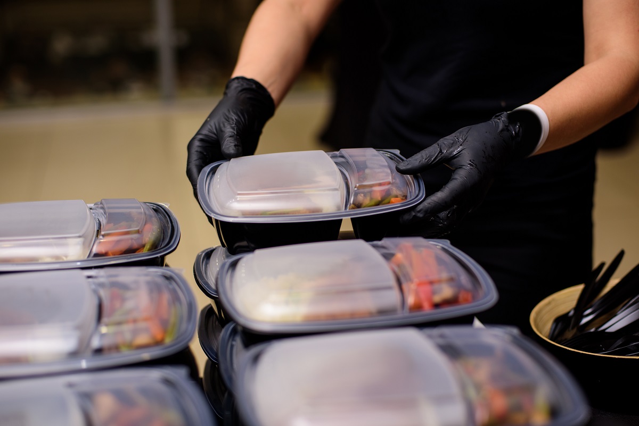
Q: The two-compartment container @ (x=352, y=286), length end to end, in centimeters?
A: around 22.3 centimeters
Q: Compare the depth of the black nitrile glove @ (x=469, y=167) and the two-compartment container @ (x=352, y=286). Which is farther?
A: the black nitrile glove
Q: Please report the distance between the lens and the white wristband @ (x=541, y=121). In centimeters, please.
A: around 96.0 centimeters
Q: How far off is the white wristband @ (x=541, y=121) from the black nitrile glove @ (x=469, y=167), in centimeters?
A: around 11.3 centimeters
